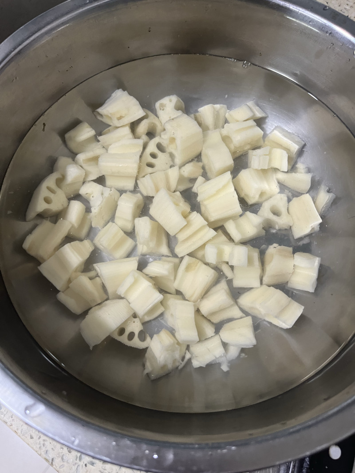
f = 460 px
The real-world width of the white lotus root chunk at pixel x=270, y=306 is close to 1 inch.
Measured from the camera, the white lotus root chunk at pixel x=270, y=306 is 13 inches away.
